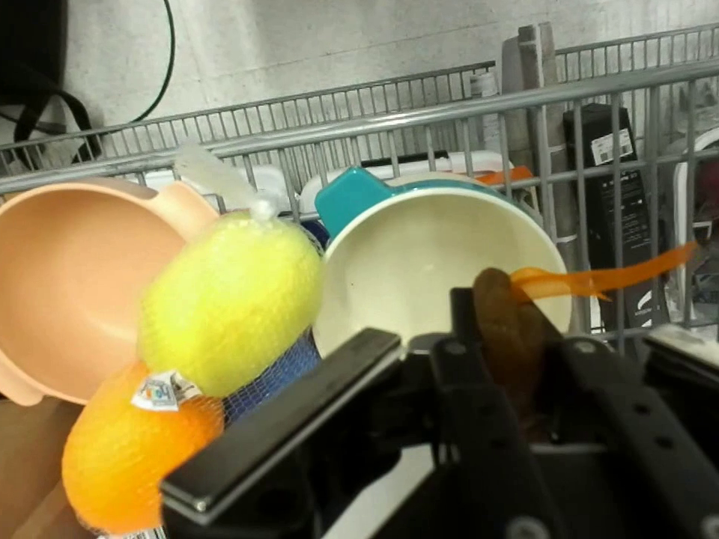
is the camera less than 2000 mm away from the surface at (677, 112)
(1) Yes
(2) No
1

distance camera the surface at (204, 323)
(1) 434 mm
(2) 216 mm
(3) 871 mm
2

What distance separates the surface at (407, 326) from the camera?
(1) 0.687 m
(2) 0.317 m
2

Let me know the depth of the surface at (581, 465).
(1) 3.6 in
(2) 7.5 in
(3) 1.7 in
1

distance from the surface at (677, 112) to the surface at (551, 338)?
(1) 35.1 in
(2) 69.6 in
1

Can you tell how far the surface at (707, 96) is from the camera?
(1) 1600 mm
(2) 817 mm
2

